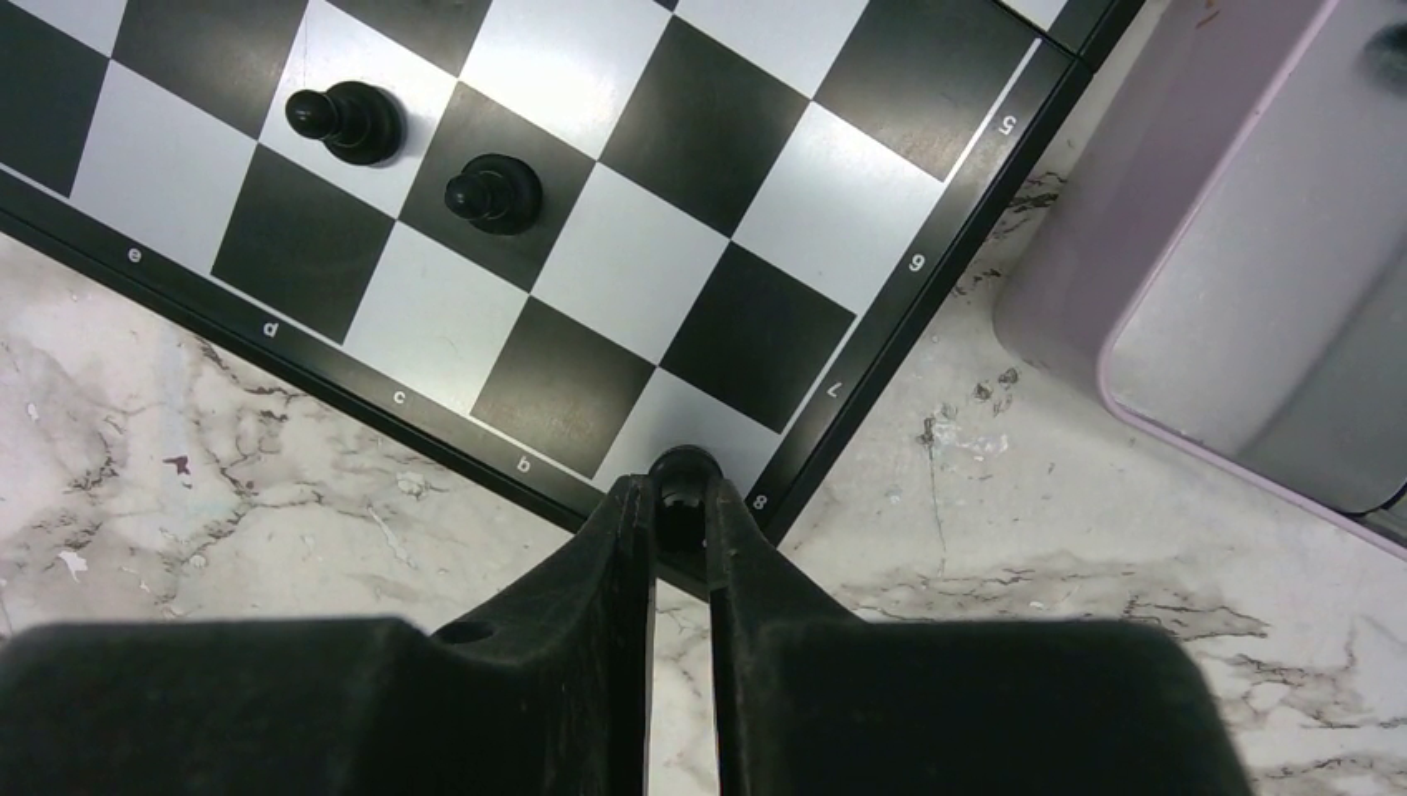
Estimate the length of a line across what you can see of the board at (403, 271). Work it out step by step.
Real size ≈ 19.0 cm
Endpoints: (83, 271), (959, 271)
Size in pixels = 959 − 83 = 876 px
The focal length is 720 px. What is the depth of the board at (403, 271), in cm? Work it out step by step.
Distance = focal length × real size ÷ size in pixels = 720 × 19.0 ÷ 876 = 15.6 cm
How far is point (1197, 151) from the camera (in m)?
0.121
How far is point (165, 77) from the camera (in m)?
0.144
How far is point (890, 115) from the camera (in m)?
0.143
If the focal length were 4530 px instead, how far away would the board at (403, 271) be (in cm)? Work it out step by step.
Distance = focal length × real size ÷ size in pixels = 4530 × 19.0 ÷ 876 = 98.3 cm
